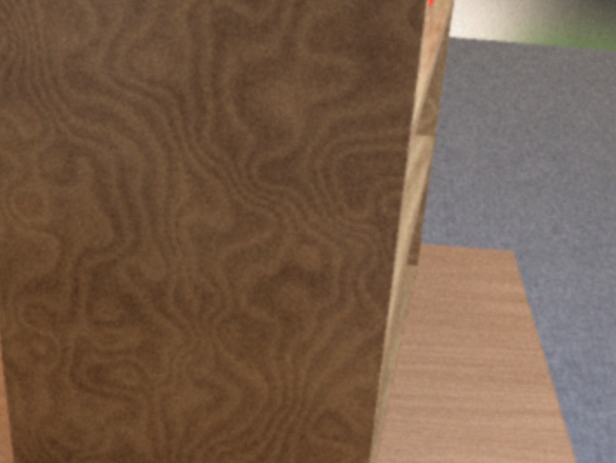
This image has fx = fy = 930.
the point at (x=164, y=449) depth value: 24.0 inches
depth of the point at (x=341, y=319): 21.1 inches
how much farther the point at (x=216, y=422) is than the point at (x=190, y=110): 3.7 inches
camera-to-point at (x=60, y=310) distance: 22.6 inches
the point at (x=559, y=413) camera depth: 29.3 inches
real distance the point at (x=190, y=110) to the point at (x=164, y=449): 9.3 inches
depth of the point at (x=418, y=159): 31.6 inches
